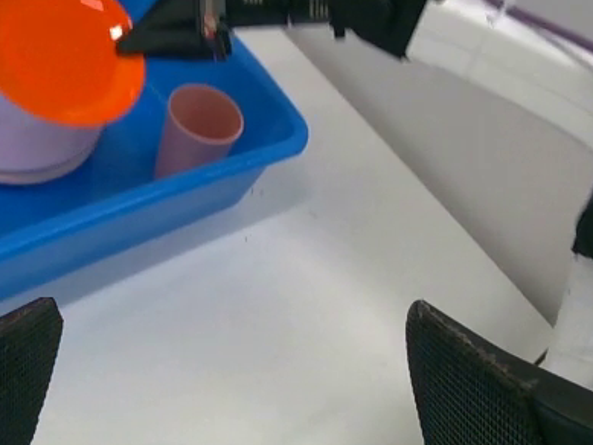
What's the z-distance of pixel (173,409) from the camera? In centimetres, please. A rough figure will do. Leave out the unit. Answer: 58
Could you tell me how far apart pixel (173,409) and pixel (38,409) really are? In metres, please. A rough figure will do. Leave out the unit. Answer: 0.48
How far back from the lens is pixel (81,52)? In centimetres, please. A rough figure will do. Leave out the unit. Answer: 52
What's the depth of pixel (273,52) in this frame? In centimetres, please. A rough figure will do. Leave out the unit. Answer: 102
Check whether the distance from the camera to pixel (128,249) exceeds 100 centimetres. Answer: No.
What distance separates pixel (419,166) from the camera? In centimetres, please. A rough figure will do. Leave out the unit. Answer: 100
